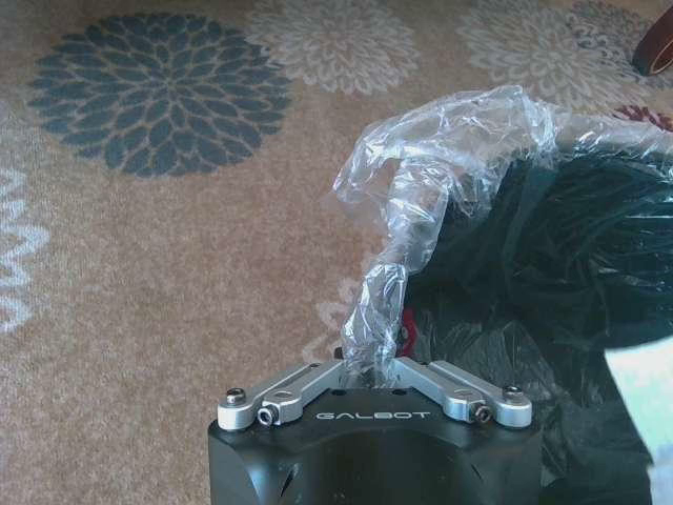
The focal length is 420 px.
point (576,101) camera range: 84 centimeters
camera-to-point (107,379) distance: 42 centimeters
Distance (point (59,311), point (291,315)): 25 centimeters
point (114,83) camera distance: 62 centimeters
